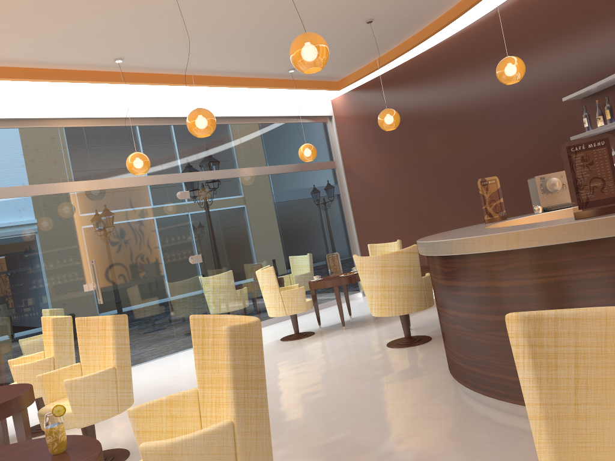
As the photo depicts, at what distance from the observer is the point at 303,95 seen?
9737 mm

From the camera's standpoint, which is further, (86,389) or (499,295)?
(86,389)

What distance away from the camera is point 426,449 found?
2.96 meters

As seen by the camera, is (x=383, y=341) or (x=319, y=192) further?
(x=319, y=192)

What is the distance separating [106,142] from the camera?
7539mm

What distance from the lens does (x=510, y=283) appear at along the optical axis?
9.91 ft

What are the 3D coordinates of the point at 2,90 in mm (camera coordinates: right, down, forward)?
(-3859, -1775, 6743)

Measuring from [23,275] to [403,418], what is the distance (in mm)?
5319

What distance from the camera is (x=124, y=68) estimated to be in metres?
7.17

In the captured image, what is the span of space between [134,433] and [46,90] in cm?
606

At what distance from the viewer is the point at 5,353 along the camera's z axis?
645 cm

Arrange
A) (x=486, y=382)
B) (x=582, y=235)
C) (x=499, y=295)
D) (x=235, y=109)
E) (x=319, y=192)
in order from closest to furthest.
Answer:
1. (x=582, y=235)
2. (x=499, y=295)
3. (x=486, y=382)
4. (x=235, y=109)
5. (x=319, y=192)

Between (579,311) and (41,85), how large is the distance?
7.26 m

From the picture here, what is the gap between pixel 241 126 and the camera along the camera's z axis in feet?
29.4

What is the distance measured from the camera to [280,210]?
9216 millimetres

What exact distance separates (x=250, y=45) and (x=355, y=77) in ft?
8.81

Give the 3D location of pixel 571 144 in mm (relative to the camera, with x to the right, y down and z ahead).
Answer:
(1393, -452, 2811)

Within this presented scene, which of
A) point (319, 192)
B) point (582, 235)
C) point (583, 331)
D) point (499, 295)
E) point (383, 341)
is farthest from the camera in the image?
point (319, 192)

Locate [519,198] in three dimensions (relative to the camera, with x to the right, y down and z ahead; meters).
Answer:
(2.87, -0.43, 7.21)

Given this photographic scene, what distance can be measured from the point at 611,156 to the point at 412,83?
6.15 m

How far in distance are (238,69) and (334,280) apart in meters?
3.54

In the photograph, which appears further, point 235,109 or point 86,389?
point 235,109

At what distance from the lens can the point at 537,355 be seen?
1.17 m
